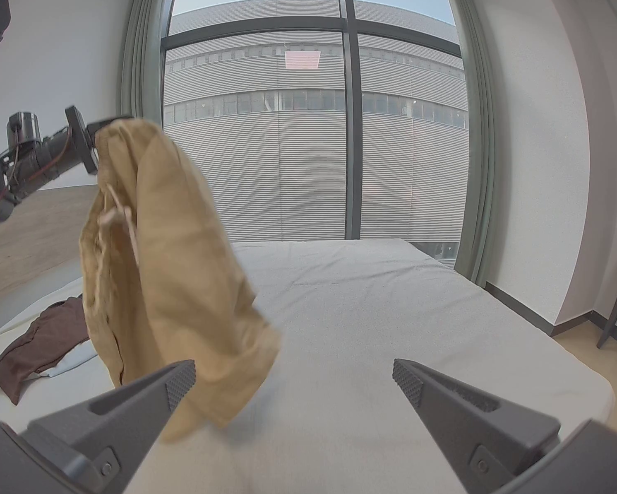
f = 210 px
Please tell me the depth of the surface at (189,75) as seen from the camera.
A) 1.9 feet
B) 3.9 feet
B) 3.9 feet
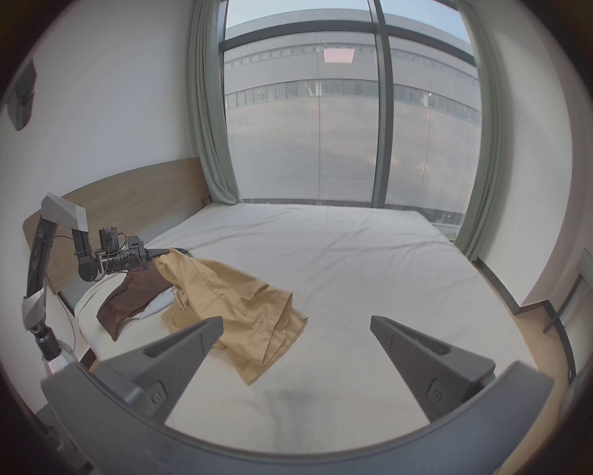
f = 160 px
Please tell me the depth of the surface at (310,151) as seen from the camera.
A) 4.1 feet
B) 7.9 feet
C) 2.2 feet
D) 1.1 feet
A) 4.1 feet
